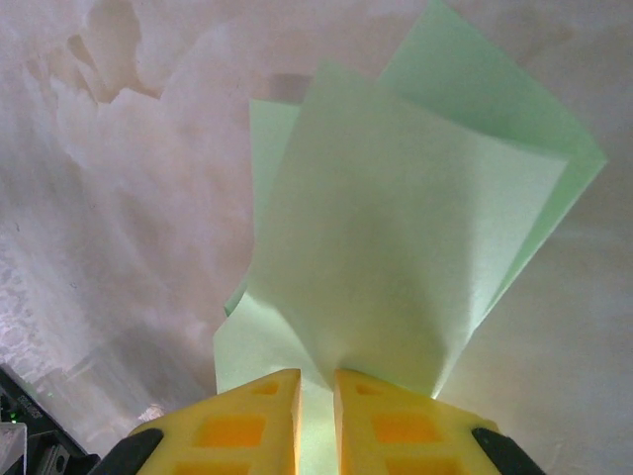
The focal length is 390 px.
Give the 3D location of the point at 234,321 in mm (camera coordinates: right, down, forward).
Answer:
(-24, 23, 112)

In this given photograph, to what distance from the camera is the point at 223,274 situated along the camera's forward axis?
4.61 inches

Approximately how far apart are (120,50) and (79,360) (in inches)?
7.87

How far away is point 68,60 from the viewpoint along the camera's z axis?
12.7cm

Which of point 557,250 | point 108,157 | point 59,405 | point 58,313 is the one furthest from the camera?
point 59,405

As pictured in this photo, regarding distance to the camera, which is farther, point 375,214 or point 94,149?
point 94,149

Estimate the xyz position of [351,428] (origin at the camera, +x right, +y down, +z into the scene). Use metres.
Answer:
(0.006, 0.031, 0.064)

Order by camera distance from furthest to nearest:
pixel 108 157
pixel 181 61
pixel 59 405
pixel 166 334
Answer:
pixel 59 405, pixel 166 334, pixel 108 157, pixel 181 61

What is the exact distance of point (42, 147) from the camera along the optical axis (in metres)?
0.162

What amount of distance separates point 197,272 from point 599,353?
0.106 m

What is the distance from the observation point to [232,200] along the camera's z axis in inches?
4.06

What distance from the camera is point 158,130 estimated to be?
111mm

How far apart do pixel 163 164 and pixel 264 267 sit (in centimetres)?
4.8

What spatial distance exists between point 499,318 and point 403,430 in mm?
27

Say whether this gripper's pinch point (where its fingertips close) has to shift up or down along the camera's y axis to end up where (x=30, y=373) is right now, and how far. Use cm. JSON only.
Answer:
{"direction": "down", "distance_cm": 7.9}

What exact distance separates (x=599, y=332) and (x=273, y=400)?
5.7cm

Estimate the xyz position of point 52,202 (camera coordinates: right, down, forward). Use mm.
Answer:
(-120, -18, 176)

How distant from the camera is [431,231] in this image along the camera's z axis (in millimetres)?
69

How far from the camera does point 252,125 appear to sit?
0.295 feet

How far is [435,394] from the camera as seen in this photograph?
0.083 metres

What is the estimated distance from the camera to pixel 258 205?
98 mm

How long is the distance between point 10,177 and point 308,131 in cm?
19.7

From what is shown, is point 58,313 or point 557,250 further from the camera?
point 58,313

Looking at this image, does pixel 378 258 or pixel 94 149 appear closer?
pixel 378 258

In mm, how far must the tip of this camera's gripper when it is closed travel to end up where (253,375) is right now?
30

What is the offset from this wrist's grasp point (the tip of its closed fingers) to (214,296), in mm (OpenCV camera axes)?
(-33, -18, 31)

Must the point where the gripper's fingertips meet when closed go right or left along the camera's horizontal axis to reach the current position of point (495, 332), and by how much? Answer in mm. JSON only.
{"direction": "right", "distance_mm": 33}
